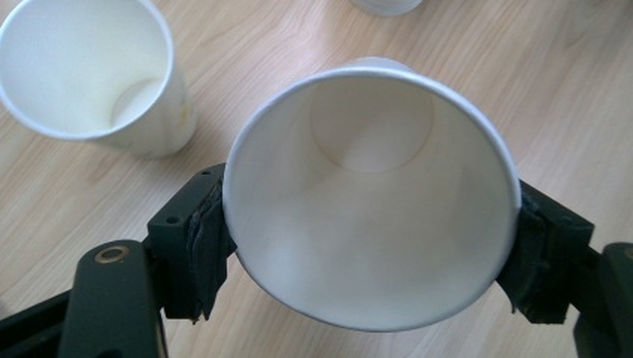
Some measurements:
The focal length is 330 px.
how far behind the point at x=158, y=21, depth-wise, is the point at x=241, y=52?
It's 8.8cm deeper.
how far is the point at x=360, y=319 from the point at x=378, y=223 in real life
Estimated: 4.4cm.
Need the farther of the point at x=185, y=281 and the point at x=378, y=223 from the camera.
The point at x=378, y=223 is further away.
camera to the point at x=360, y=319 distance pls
Approximately 8.8cm.
